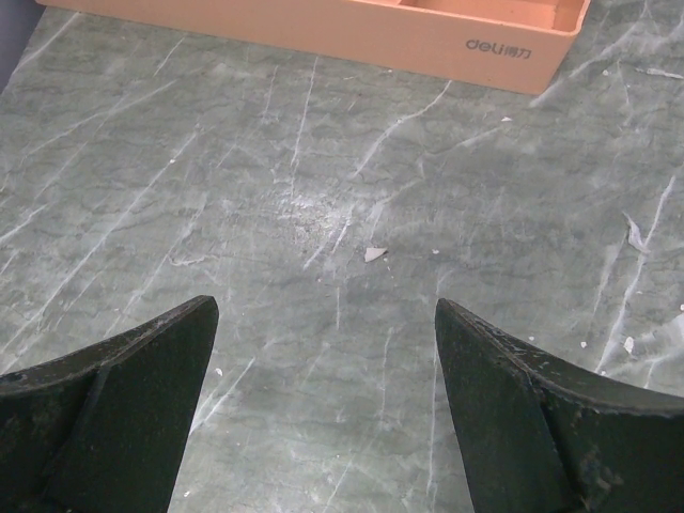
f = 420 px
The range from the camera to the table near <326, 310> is 0.203m.
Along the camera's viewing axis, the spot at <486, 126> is 0.223m out.
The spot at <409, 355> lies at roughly 0.194m from the camera.
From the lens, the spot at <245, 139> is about 0.233m away.
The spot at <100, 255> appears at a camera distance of 0.220m.
